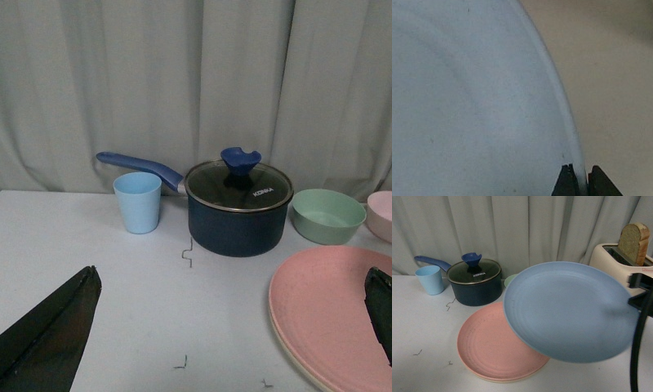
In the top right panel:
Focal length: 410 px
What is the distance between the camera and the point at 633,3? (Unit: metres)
The depth of the point at 633,3 is 0.271 m.
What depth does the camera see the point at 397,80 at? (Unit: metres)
Along the camera's viewing axis, the point at 397,80 is 0.143 m out.
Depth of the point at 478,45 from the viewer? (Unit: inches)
The range from the camera to the point at 478,45 is 5.0 in.
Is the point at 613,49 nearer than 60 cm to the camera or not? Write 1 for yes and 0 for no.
1
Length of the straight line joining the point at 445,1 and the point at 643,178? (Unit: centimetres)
As the crow flies, the point at 445,1 to the point at 643,178 is 16.2 cm.
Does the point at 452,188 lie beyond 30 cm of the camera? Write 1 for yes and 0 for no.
0
